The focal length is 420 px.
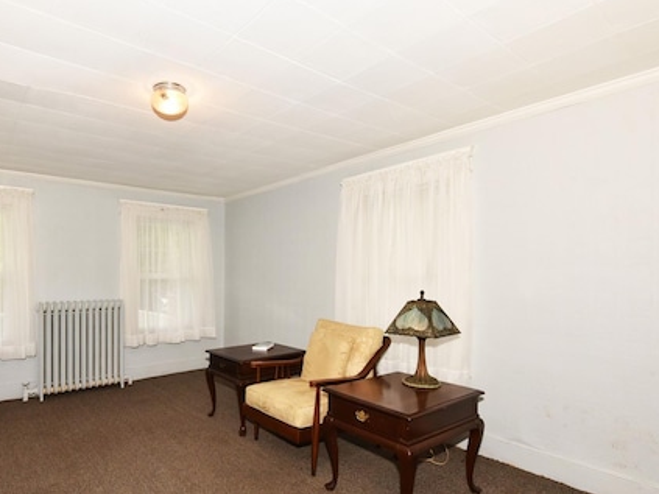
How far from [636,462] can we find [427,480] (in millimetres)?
1137

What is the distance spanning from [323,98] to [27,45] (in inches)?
63.3

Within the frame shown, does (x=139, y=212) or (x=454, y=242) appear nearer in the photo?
(x=454, y=242)

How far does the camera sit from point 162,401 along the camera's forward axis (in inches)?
160

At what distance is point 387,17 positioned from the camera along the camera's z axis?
195 centimetres

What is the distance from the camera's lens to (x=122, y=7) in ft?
5.52

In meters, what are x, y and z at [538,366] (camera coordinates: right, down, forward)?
(1.34, 0.81, 3.00)

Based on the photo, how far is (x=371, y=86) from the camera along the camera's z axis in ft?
8.53

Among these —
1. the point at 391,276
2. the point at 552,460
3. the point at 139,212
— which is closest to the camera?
the point at 552,460

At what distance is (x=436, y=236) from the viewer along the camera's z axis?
346 cm

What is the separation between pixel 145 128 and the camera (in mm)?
3024

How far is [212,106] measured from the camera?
272 cm

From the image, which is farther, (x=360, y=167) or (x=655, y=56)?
(x=360, y=167)

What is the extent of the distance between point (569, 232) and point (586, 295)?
0.40 meters

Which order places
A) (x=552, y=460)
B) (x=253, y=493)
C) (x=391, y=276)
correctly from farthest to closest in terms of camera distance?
(x=391, y=276)
(x=552, y=460)
(x=253, y=493)

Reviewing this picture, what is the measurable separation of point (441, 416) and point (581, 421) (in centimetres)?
100

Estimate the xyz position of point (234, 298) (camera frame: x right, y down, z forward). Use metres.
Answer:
(-1.30, 0.70, 5.53)

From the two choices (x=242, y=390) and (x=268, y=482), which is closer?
(x=268, y=482)

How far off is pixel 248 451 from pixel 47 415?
2.10 m

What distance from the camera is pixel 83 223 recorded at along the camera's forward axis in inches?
177

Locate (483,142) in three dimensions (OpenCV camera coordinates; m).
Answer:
(1.07, -0.73, 3.33)

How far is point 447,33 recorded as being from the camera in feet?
6.95

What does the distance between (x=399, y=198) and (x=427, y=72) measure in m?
1.34
